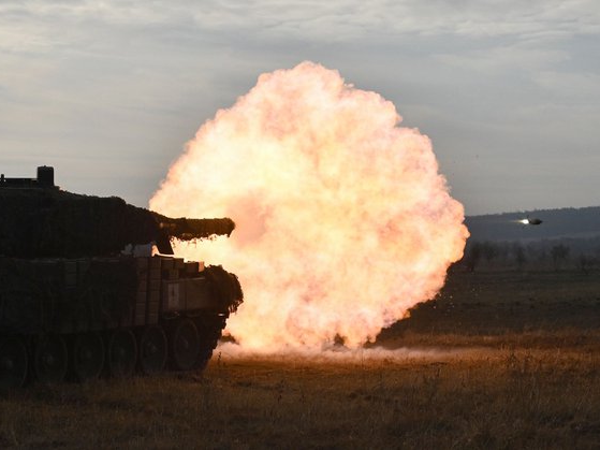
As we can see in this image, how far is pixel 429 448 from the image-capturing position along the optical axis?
15642mm

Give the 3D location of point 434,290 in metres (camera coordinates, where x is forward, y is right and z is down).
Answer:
(31.67, 3.29, 1.60)

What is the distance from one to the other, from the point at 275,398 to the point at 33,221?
22.1ft

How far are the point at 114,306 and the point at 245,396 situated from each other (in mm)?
5300

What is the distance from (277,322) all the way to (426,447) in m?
17.8

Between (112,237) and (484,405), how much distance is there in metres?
10.6

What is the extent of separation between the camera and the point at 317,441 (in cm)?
1658

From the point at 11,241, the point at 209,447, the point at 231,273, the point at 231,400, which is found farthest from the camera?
the point at 231,273

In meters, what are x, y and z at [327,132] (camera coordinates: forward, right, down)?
(32.07, 0.69, -2.29)

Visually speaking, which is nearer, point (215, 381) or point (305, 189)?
point (215, 381)

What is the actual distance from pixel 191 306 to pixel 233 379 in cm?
385

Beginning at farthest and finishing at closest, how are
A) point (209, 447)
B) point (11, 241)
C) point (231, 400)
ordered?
point (11, 241), point (231, 400), point (209, 447)

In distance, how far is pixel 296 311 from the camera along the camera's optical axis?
33.1 metres

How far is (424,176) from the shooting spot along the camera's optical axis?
31.5 m

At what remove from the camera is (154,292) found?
89.7 ft

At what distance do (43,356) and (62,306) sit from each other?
3.49ft

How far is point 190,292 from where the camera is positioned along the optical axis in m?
29.3

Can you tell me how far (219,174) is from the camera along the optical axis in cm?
3299

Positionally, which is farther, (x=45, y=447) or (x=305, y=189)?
(x=305, y=189)

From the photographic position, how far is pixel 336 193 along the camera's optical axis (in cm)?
3210

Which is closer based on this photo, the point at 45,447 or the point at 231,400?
the point at 45,447

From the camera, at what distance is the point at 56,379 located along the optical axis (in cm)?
2441

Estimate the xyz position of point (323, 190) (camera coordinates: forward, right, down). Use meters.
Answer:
(32.19, 0.59, -0.86)
